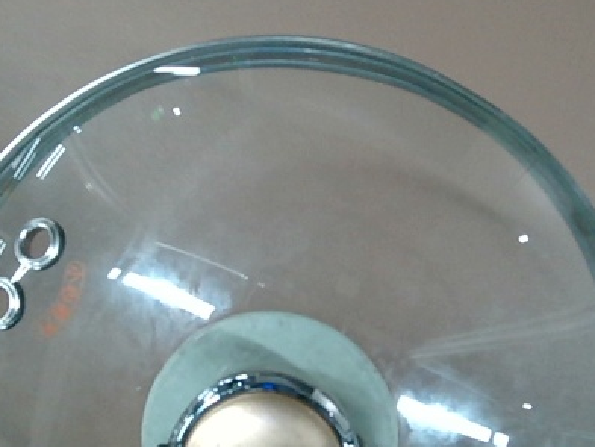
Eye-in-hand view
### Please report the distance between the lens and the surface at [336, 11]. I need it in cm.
roughly 35.9 centimeters

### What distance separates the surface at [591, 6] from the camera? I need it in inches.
roughly 14.1 inches

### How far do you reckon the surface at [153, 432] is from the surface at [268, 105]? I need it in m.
roughly 0.199 meters

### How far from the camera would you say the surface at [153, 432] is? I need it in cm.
roughly 16.5 centimeters

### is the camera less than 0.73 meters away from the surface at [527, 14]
yes

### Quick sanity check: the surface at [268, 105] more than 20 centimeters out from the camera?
yes

